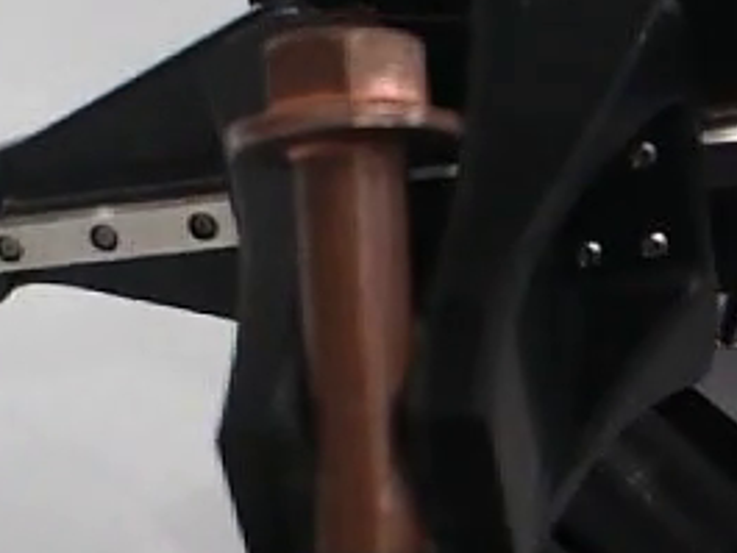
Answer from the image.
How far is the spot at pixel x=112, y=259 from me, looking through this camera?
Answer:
19.6 centimetres
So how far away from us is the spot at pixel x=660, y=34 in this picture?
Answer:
15.6 centimetres
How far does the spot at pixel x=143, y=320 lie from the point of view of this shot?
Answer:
67.7 centimetres
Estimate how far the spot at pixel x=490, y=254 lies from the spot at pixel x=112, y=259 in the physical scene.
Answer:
8.4 centimetres
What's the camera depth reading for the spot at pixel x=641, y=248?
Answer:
16.6 centimetres
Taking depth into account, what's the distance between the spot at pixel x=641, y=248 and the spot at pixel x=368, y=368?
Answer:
6.5 centimetres
